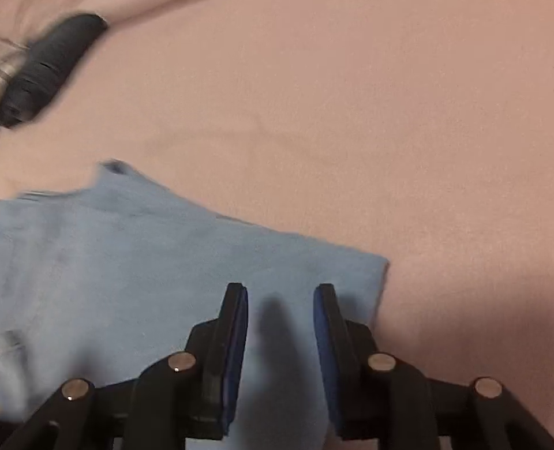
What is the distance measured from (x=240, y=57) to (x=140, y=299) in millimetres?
247

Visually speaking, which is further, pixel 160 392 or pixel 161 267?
pixel 161 267

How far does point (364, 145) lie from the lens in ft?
0.708

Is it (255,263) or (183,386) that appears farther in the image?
(255,263)

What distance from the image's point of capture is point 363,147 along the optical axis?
21.5 cm

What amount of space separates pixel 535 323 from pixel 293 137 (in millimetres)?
190

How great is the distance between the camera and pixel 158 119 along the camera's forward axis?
1.073ft

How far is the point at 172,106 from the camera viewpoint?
330 mm

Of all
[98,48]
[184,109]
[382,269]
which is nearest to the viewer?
[382,269]

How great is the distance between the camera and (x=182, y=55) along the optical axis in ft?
1.254

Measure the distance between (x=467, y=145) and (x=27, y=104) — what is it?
630 mm

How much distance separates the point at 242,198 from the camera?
232 mm

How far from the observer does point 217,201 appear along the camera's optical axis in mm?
240

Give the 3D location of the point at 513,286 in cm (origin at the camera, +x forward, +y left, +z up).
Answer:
(14.1, -11.1, -3.1)

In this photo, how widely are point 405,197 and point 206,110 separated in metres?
0.195

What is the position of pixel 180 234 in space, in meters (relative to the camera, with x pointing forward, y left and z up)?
(0.223, 0.061, -0.006)

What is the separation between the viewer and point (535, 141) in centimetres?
16.7

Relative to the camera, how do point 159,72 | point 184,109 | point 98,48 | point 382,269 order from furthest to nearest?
1. point 98,48
2. point 159,72
3. point 184,109
4. point 382,269

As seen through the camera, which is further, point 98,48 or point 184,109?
point 98,48

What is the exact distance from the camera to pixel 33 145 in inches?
18.13

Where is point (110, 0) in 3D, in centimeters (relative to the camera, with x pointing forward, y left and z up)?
(50.7, 30.8, 40.5)

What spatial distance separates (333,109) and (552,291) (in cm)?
18.3

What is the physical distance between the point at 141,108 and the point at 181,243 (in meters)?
0.213
